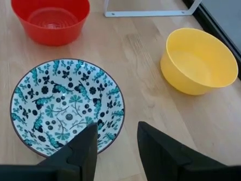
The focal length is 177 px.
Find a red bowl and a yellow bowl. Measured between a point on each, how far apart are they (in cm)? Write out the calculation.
Red bowl: pixel (50, 19), depth: about 31.8 cm
Yellow bowl: pixel (198, 60), depth: about 32.3 cm
Difference across the image: about 28.2 cm
Depth difference = 32.3 - 31.8 = 0.5 cm
Distance = sqrt(difference across the image^2 + depth difference^2) = sqrt(28.2^2 + 0.5^2) = 28.2 cm
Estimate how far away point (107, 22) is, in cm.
34.2
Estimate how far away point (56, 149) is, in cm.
19.0
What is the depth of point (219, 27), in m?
0.361
